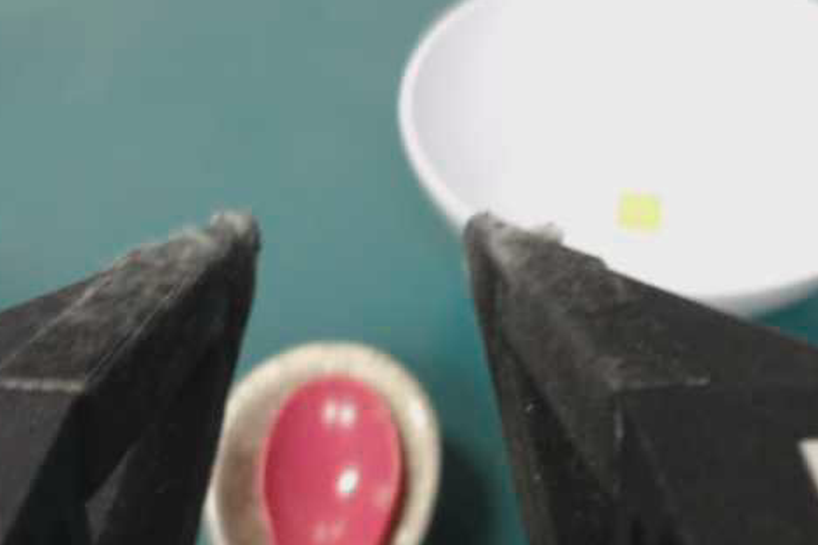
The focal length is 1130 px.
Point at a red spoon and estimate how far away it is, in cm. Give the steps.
Position in the image: (330, 466)
Endpoints: (261, 474), (402, 474)
Size in pixels = 402 - 261 = 141 px
Actual size ≈ 3.9 cm
Distance = focal length × actual size / size in pixels = 1130 × 3.9 / 141 = 31.3 cm
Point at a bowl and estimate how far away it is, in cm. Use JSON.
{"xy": [716, 131], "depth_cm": 40.3}
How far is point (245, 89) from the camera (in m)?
0.47
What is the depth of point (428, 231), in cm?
40.3
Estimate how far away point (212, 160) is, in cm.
43.7
